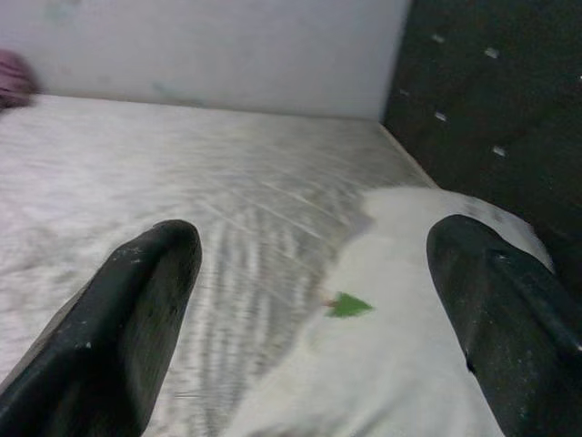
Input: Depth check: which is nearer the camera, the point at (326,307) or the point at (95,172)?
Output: the point at (326,307)
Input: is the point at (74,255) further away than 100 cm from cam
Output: nope
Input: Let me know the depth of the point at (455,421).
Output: 30.1 cm
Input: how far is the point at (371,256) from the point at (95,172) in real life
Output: 68.3 cm
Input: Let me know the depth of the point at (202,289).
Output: 58.3 cm
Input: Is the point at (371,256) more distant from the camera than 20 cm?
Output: yep
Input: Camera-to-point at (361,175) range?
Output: 99.2 cm
